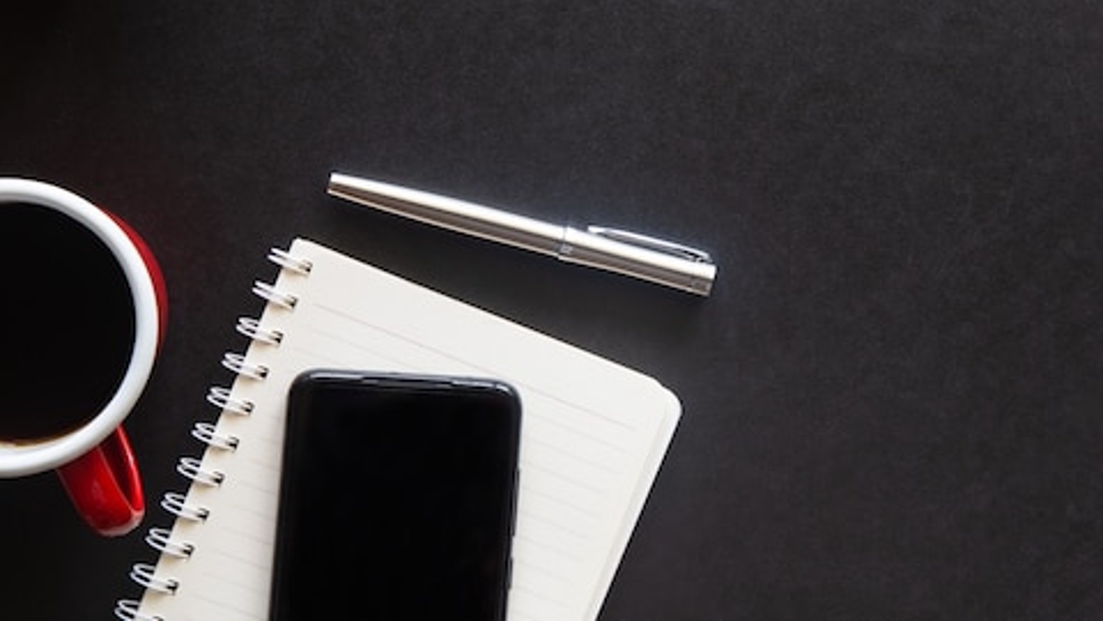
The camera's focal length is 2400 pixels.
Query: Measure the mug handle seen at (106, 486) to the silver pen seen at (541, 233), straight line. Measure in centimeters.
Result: 16.9 centimeters
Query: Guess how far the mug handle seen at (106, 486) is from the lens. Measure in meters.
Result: 0.785 meters
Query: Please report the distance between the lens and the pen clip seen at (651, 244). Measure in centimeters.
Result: 85.2 centimeters
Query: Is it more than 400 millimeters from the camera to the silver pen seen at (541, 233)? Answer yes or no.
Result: yes
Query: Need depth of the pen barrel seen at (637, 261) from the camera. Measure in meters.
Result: 0.842 meters
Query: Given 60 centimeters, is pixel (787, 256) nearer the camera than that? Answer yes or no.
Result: no
